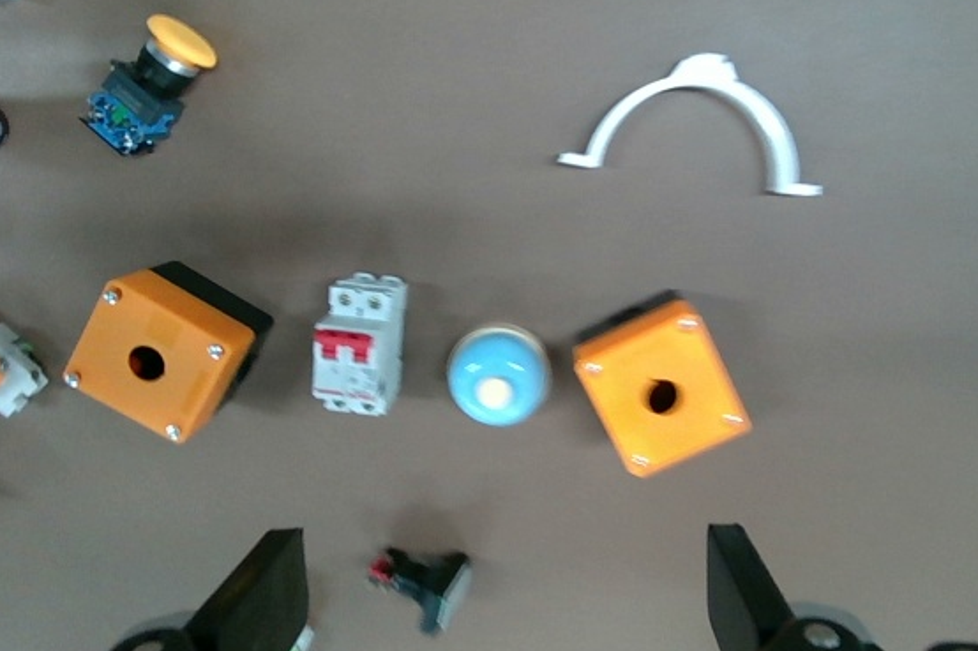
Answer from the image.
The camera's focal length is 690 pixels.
in-plane offset from the tool axis to the white curved clip - Right by 10 centimetres / up by 16 centimetres
fingertip-to-orange box seen at [650, 371] distance - 23 centimetres
fingertip approach distance the white curved clip - 25 centimetres
